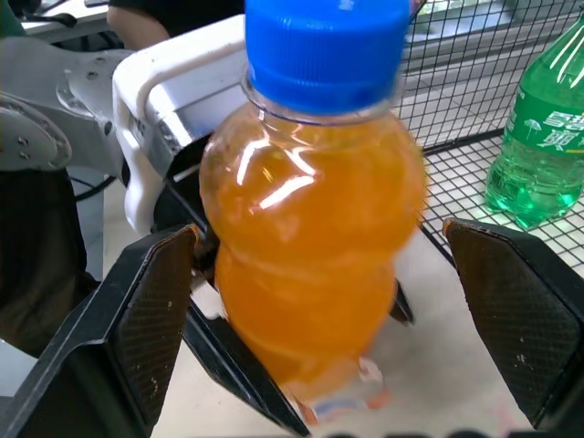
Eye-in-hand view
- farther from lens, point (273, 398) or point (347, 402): Point (347, 402)
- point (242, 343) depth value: 110 mm
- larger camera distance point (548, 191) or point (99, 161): Point (548, 191)
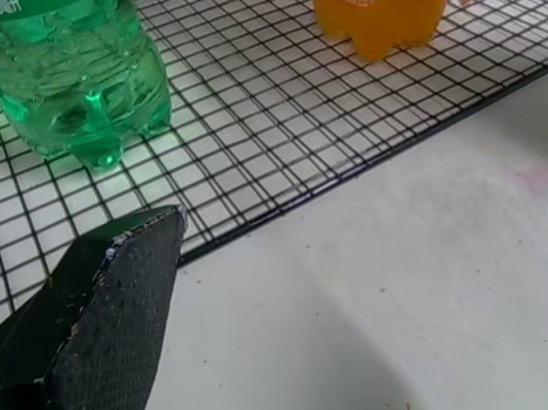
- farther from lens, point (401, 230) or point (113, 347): Point (401, 230)
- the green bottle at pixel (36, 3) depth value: 169 mm
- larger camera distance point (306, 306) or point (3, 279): Point (3, 279)
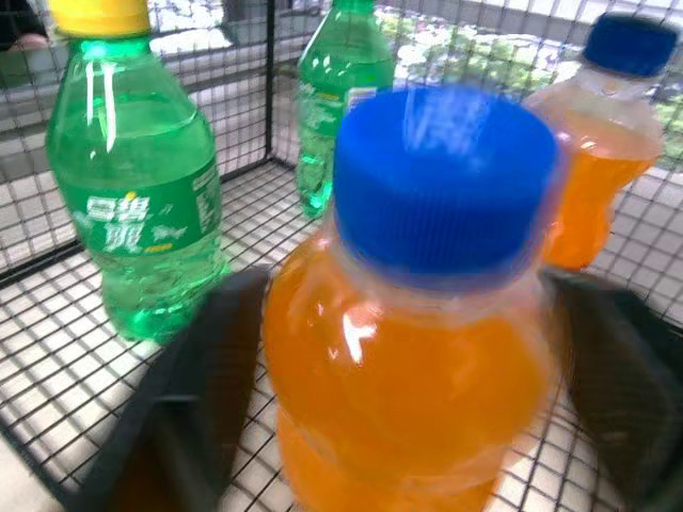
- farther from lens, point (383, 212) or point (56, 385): Point (56, 385)
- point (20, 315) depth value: 221 mm
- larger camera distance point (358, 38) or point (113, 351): Point (358, 38)
